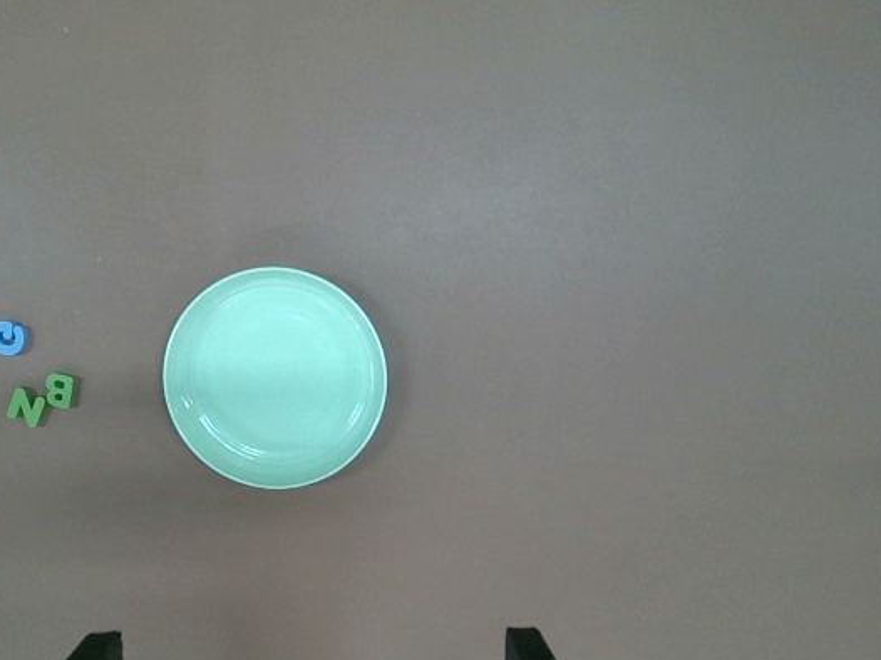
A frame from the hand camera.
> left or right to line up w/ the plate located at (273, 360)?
left
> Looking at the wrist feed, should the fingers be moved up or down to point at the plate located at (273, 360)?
up
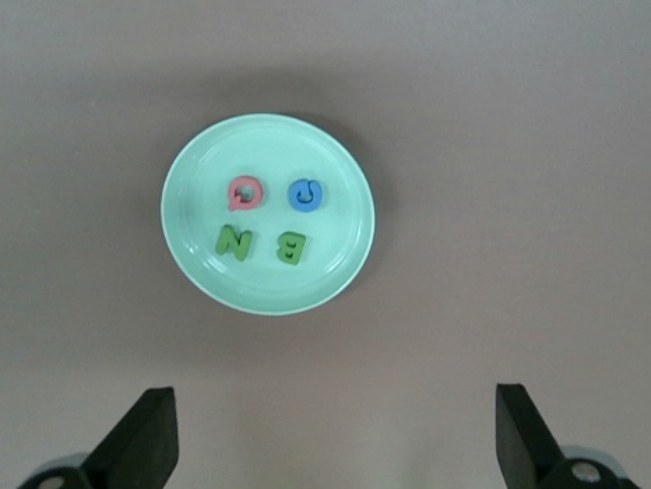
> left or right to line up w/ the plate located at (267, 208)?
left
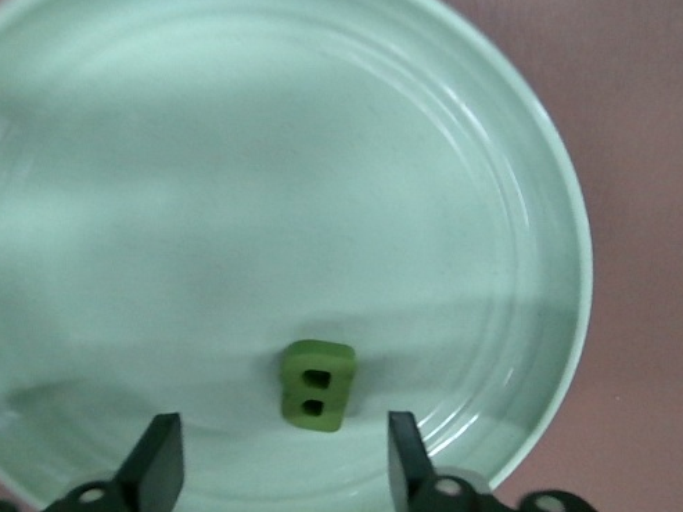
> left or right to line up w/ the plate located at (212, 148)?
left
